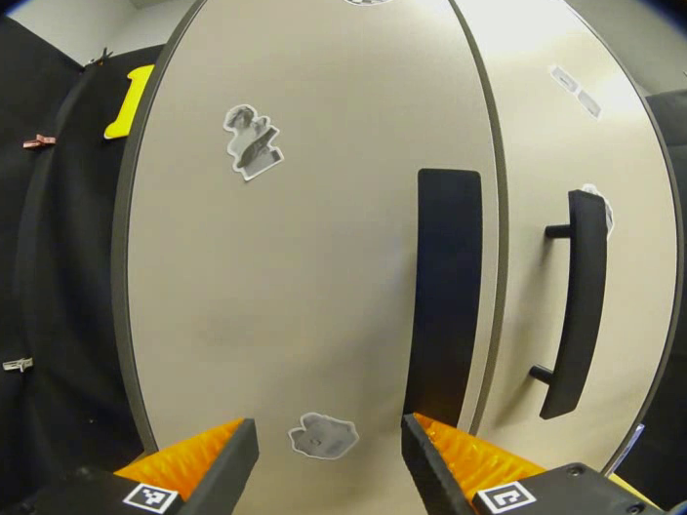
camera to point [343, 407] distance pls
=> 6.8 in
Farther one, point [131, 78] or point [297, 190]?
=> point [131, 78]
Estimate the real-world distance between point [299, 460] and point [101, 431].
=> 30.5 in
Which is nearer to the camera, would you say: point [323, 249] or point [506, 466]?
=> point [506, 466]
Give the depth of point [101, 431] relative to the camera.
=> 19.9 in
